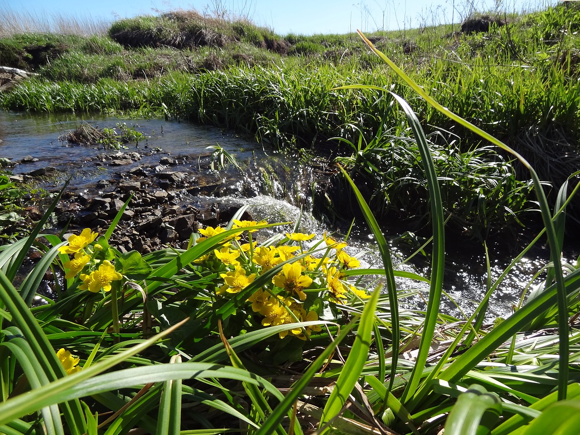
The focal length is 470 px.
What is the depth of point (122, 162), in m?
2.981
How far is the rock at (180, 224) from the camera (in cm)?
102.4
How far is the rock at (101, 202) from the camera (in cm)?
110.2
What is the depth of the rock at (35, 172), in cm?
265.3
